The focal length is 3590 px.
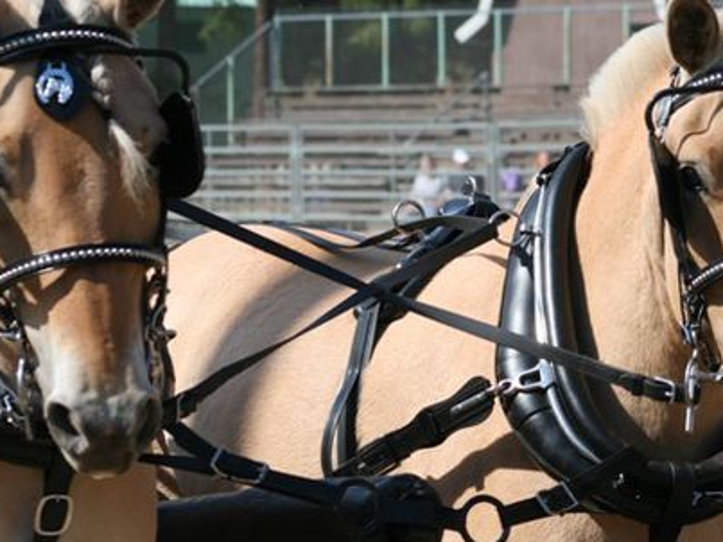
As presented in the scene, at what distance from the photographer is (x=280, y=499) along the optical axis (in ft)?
25.0

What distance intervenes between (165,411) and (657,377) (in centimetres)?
108

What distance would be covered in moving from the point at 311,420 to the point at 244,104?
51136 mm

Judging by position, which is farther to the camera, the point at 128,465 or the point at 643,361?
the point at 643,361

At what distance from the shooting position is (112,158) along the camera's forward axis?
5.94 metres

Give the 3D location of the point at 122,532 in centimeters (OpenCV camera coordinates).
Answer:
(-44, 48, 659)

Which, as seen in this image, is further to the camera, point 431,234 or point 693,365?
point 431,234

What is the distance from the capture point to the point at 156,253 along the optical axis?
598cm

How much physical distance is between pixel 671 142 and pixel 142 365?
1502 mm

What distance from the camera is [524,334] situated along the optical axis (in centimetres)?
746

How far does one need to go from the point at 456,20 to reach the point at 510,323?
48729 millimetres

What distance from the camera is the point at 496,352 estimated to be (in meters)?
7.53

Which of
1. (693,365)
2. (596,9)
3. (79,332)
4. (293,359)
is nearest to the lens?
(79,332)

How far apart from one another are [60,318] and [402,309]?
232cm

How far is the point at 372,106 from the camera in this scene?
57226mm

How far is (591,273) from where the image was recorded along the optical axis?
7.48 metres

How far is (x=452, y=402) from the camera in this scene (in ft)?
24.6

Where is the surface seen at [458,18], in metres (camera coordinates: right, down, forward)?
(1.51, -3.93, 56.00)

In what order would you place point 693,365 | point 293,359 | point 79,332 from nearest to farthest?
point 79,332 → point 693,365 → point 293,359

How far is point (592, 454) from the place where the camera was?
7.13m

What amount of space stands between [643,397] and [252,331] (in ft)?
6.47

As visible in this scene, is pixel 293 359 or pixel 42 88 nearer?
pixel 42 88

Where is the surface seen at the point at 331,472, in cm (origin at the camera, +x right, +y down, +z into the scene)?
(-7, 45, 800)
